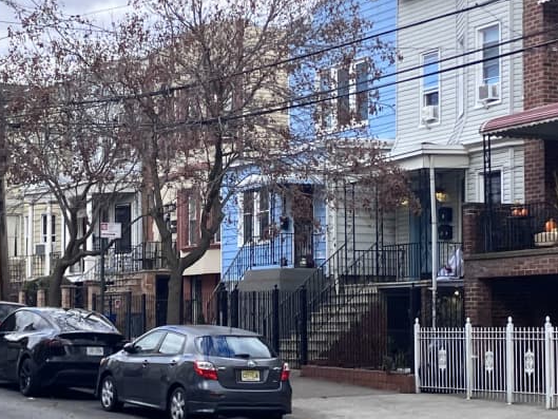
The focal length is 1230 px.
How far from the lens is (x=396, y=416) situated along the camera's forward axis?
60.7 ft

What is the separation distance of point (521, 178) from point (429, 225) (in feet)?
9.27

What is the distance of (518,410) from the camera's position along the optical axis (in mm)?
19028

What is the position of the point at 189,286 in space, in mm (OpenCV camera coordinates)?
(-2797, 2402, 38484)

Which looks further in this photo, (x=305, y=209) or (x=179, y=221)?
(x=179, y=221)

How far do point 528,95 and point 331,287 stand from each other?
5989 mm

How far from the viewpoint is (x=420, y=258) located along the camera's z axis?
90.0 ft

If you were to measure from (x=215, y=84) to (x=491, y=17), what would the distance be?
22.3 ft

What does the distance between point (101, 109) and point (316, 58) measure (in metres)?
5.09

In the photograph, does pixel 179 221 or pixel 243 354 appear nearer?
pixel 243 354

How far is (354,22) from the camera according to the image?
23.7 meters

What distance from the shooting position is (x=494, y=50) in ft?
86.2

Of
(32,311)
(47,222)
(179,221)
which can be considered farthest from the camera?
(47,222)

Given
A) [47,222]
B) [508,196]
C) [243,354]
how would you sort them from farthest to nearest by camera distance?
[47,222]
[508,196]
[243,354]

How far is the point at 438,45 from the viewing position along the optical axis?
27.9 meters

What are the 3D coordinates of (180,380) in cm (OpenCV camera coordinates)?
(-136, 237, 1711)

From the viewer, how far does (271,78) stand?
23592 millimetres

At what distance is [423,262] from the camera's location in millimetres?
27420

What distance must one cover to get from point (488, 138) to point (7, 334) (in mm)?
9602

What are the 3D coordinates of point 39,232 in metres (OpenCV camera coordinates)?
(-9.10, 0.88, 46.84)

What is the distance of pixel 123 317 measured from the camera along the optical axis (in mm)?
31047

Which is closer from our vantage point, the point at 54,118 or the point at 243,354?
the point at 243,354

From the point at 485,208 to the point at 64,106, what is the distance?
8.93 metres
